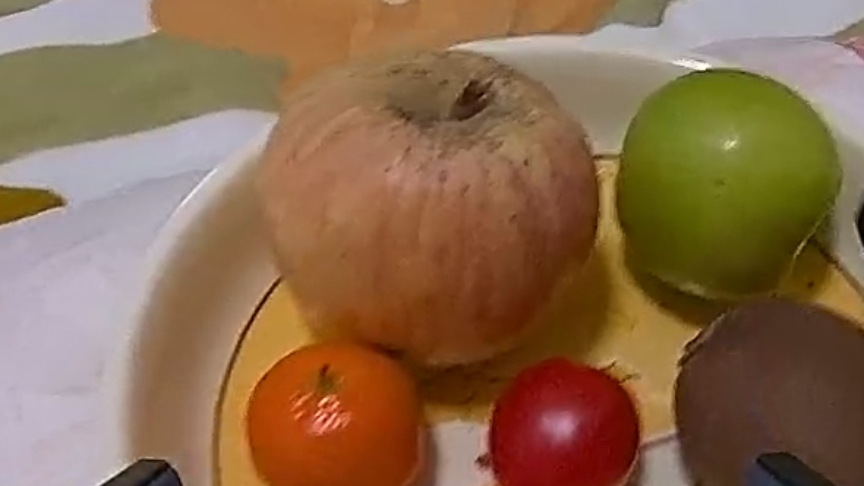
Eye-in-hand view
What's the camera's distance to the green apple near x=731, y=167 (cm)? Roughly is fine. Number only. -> 24
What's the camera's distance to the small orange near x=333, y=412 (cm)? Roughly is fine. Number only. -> 21
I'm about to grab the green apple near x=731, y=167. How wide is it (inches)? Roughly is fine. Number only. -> 2
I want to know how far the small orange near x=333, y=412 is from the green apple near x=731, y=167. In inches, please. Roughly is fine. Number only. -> 4
